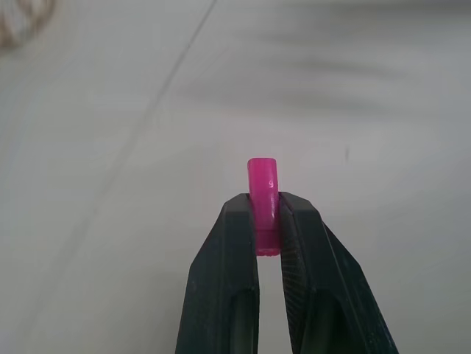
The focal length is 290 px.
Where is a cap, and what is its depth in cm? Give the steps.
Pixel: (263, 192)
Edges: (261, 158), (267, 256)
Apparent size = sqrt((267 - 261)**2 + (256 - 158)**2) = 98 px
Physical size ~ 3.1 cm
Distance = focal length * physical size / apparent size = 290 * 3.1 / 98 = 9.2 cm
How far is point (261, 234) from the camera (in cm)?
8.8
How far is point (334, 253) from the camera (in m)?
0.067
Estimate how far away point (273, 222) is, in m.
0.089
